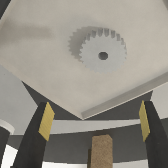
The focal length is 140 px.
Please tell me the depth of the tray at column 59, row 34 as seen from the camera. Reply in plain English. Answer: By my estimate, the tray at column 59, row 34 is 166 millimeters from the camera.
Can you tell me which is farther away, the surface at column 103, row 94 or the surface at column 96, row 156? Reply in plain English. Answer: For the surface at column 103, row 94 versus the surface at column 96, row 156, the deeper object is the surface at column 96, row 156.
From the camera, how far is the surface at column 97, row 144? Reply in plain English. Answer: Measured from the camera, the surface at column 97, row 144 is 2153 millimeters away.
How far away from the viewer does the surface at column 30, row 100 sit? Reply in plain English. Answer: The surface at column 30, row 100 lies at roughly 293 millimeters from the camera.
